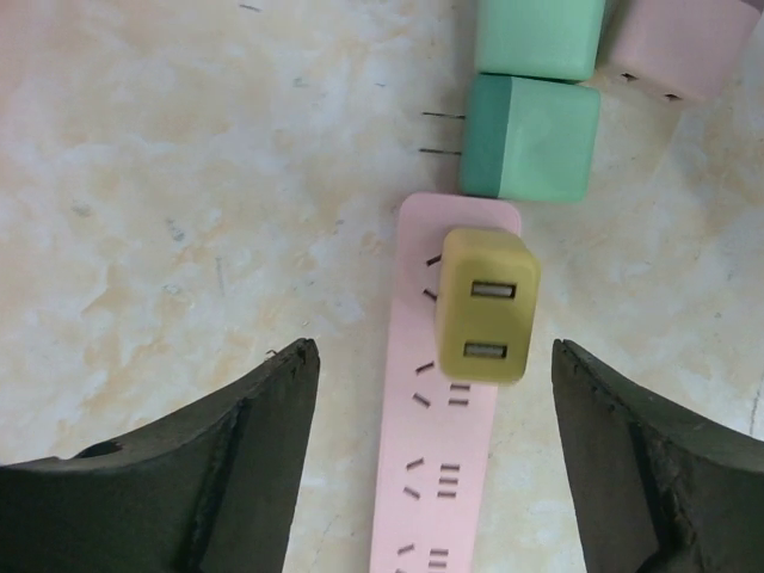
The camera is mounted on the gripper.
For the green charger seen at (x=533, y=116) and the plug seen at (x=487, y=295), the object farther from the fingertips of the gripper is the green charger.
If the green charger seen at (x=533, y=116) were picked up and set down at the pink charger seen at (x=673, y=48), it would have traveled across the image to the right.
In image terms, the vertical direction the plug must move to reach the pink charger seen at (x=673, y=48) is up.
